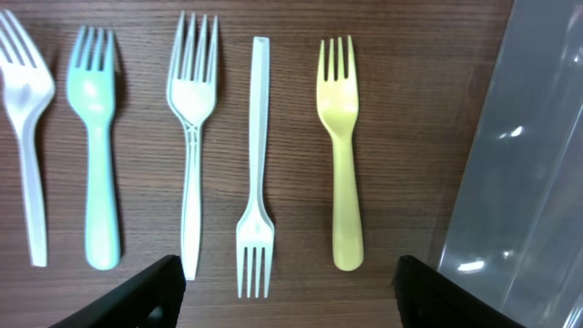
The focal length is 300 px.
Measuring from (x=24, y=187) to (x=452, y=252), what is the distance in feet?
1.005

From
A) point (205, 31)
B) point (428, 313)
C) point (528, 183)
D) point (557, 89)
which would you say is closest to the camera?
point (428, 313)

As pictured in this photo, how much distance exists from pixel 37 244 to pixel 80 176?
6.3cm

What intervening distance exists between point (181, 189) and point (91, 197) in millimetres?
58

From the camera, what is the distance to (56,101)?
0.178 metres

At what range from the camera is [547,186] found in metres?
0.213

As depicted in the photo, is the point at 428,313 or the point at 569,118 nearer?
the point at 428,313

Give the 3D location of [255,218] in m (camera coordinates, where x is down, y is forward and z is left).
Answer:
(0.037, 0.206, 0.026)

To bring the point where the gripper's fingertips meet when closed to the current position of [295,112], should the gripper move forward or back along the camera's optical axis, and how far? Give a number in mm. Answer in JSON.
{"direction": "forward", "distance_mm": 92}

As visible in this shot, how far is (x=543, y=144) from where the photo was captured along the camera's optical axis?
203mm

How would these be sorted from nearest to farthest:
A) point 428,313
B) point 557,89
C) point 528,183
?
point 428,313 < point 557,89 < point 528,183

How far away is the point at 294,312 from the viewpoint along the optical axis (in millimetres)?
236

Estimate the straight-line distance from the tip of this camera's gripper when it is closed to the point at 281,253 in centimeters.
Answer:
12.8

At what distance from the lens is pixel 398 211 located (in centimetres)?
21.3

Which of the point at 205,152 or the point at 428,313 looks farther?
the point at 205,152

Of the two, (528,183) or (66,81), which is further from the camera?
(528,183)

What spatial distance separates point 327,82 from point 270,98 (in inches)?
1.44

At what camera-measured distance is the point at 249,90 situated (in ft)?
0.596

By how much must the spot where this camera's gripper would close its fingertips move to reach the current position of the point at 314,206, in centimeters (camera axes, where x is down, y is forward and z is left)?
(-0.5, 11.3, -1.7)

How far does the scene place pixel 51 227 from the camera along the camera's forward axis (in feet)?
0.662

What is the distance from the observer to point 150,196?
0.653ft

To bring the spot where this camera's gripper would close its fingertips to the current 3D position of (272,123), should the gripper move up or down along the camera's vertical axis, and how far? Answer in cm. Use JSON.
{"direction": "up", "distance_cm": 6.0}

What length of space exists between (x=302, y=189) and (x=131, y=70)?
129mm

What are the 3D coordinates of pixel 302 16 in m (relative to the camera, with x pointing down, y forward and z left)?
(-0.086, 0.171, -0.006)

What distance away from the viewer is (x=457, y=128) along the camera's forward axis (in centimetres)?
19.6

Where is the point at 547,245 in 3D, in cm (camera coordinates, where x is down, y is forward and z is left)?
(6.3, 22.9, -20.0)

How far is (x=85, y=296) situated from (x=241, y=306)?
4.64 inches
